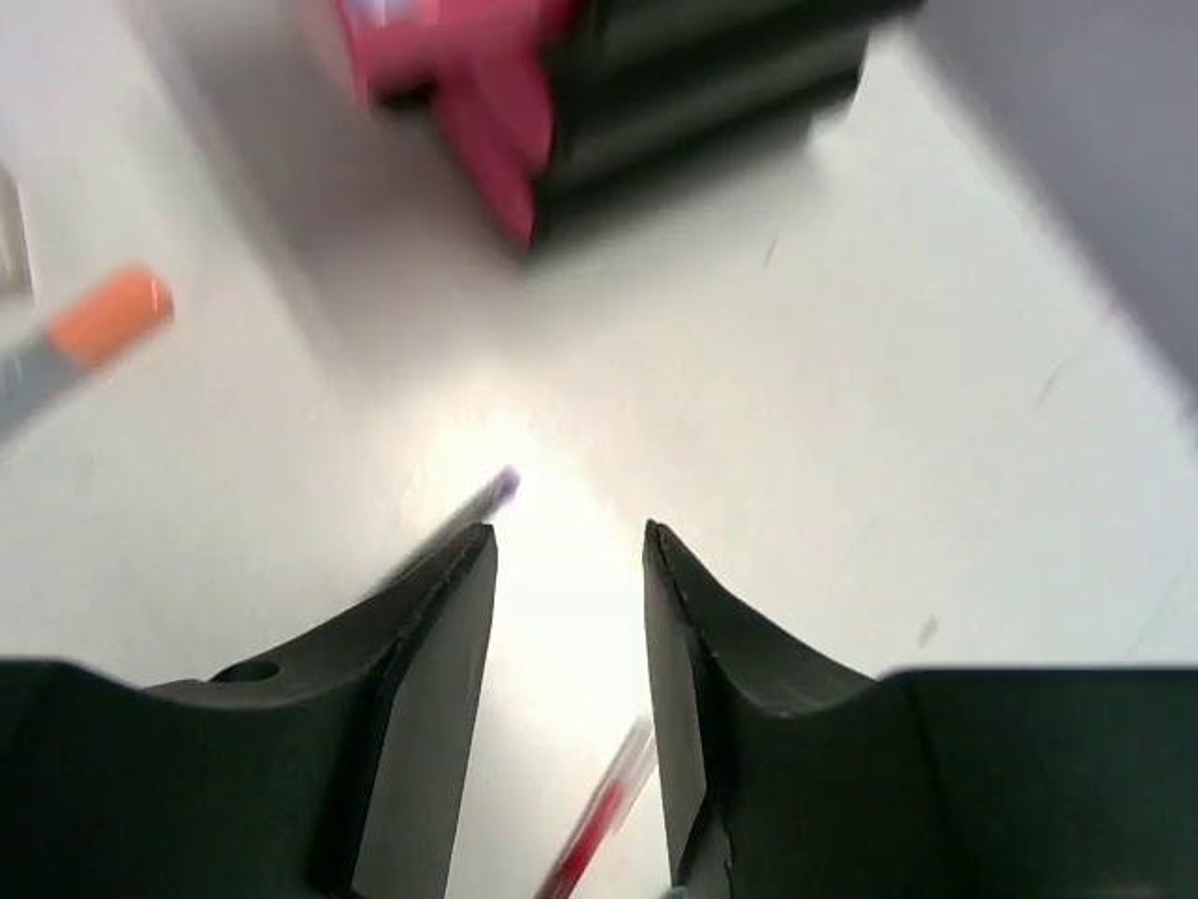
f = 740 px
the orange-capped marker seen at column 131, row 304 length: 4.7 cm
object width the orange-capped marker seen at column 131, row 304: 2.8 cm
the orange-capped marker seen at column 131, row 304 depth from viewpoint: 29.9 cm
